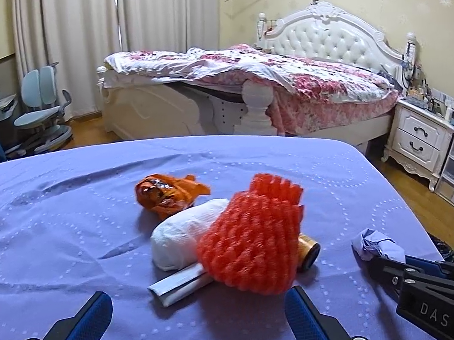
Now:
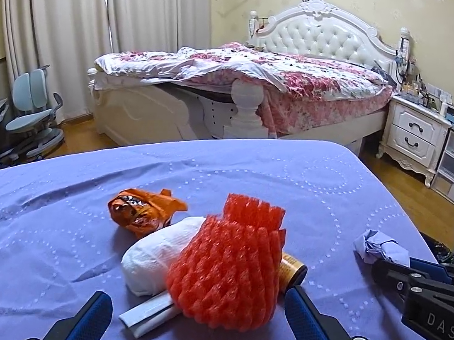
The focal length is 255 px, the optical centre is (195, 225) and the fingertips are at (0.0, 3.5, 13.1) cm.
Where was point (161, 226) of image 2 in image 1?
[186, 207]
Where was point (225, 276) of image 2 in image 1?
[254, 241]
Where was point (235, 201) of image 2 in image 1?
[261, 178]
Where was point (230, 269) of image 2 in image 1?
[259, 235]
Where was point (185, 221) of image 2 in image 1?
[210, 202]
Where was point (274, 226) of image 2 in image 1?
[294, 201]
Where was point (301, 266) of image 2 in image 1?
[314, 243]
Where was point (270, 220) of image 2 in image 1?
[291, 195]
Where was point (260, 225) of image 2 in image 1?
[283, 198]
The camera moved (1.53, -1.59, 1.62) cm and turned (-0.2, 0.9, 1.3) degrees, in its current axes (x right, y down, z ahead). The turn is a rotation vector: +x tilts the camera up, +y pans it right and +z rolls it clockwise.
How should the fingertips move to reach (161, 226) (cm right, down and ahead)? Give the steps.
In image 1: (186, 207)
Lens distortion: small
Corrected for the turn = (186, 207) rotated by (0.2, -0.9, -1.3) degrees = (182, 206)
Disparity in x = 182 - 161 = 21 px
Pixels from centre = 182 - 195 = -13 px
Depth = (focal length * move right - pixels from centre * move ahead) / disparity = (255 * 1.53 - (-13) * 1.62) / 21 = (390.15 - (-21.06)) / 21 = 411.21 / 21 = 19.6 cm
Right of the camera = (x - centre x) * depth / focal length = (161 - 195) * 19.6 / 255 = -2.6 cm
Down from the camera = (y - centre y) * depth / focal length = (226 - 225) * 19.6 / 255 = 0.1 cm
Offset = (right, down, depth) - fingertips = (-2.6, 0.1, 19.6) - (0.0, 3.5, 13.1) = (-2.6, -3.4, 6.5) cm
Between the fingers? no
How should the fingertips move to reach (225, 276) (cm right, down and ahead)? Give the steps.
In image 1: (254, 241)
Lens distortion: small
Corrected for the turn = (254, 241) rotated by (0.2, -0.9, -1.3) degrees = (250, 239)
Disparity in y = 239 - 276 = -37 px
Pixels from centre = 239 - 225 = 14 px
Depth = (focal length * move down - pixels from centre * move ahead) / disparity = (255 * (-1.59) - 14 * 1.62) / (-37) = (-405.45 - 22.68) / (-37) = -428.13 / (-37) = 11.6 cm
Right of the camera = (x - centre x) * depth / focal length = (225 - 195) * 11.6 / 255 = 1.4 cm
Down from the camera = (y - centre y) * depth / focal length = (276 - 225) * 11.6 / 255 = 2.3 cm
Offset = (right, down, depth) - fingertips = (1.4, 2.3, 11.6) - (0.0, 3.5, 13.1) = (1.4, -1.2, -1.5) cm
Between the fingers? maybe
